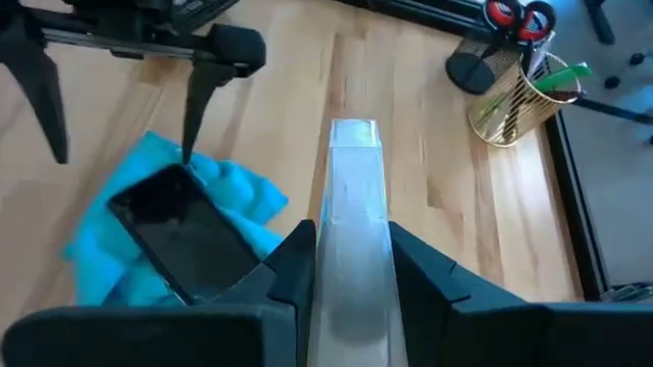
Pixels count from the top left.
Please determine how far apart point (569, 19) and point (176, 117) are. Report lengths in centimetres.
290
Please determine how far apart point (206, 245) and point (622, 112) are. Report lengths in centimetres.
259
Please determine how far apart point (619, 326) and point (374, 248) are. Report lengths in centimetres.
6
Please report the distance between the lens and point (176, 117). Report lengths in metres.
0.38
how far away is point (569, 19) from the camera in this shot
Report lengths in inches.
91
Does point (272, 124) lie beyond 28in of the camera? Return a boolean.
False
